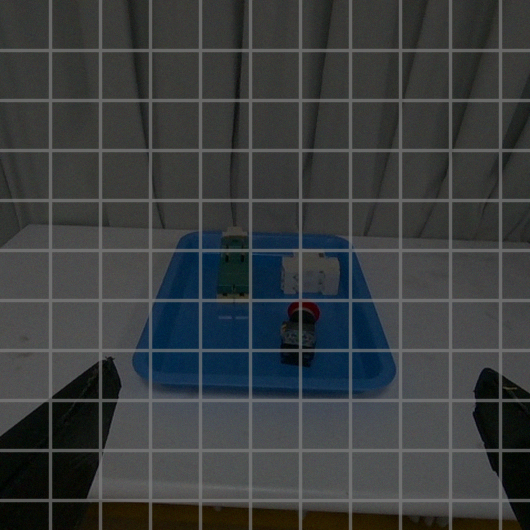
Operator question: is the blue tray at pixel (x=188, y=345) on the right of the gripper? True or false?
False.
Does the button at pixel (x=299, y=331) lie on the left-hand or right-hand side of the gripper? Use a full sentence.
In this image, the button at pixel (x=299, y=331) sits on the gripper's right.
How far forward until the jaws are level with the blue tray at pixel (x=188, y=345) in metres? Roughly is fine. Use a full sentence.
Projected onto the approach axis, the distance from the fingertips to the blue tray at pixel (x=188, y=345) comes to 0.32 m.
